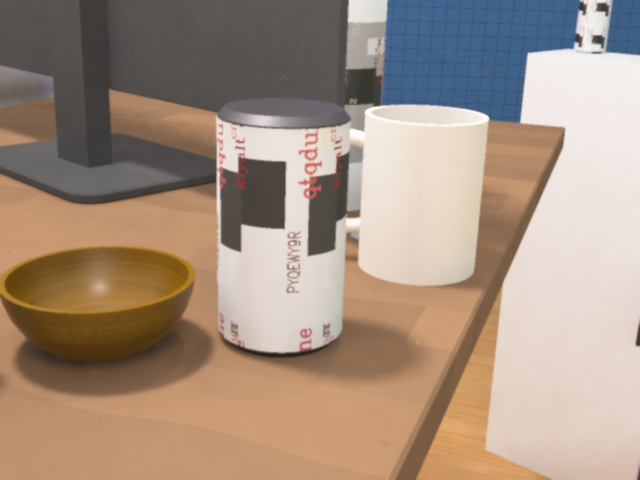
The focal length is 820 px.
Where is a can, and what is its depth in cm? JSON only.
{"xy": [281, 224], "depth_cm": 38.9}
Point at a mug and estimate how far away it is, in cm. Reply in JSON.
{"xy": [420, 193], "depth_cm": 50.0}
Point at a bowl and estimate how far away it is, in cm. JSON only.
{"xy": [96, 290], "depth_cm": 45.2}
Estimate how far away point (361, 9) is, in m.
0.626
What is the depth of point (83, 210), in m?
0.652
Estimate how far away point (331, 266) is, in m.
0.409
